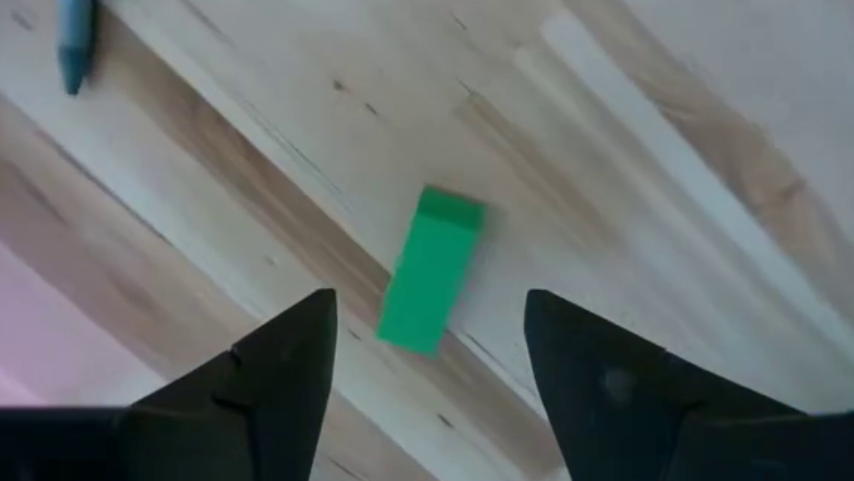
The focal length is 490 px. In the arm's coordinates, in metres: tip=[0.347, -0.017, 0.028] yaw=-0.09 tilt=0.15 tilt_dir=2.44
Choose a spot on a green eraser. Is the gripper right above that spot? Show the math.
Green eraser: pixel (435, 262)
Where the gripper would land: (445, 263)
Offset right in the picture ≈ -0.003 m
Offset up in the picture ≈ 0.001 m
Picture right, in the arm's axes = (cos(yaw), sin(yaw)) = (cos(-0.09), sin(-0.09)) = (0.996, -0.090)
Picture up, in the arm's axes = (-sin(yaw), cos(yaw)) = (0.090, 0.996)
Move = offset right × picture right + offset up × picture up = -0.003 × (0.996, -0.090) + 0.001 × (0.090, 0.996) = (-0.003, 0.001) m
New position = tip + move = (0.347, -0.017) + (-0.003, 0.001) = (0.344, -0.016) m
Distance to move = √((-0.003)² + 0.001²) = 0.003 m
Lined up (within 0.02 m)? 0.003 < 0.02, so yes
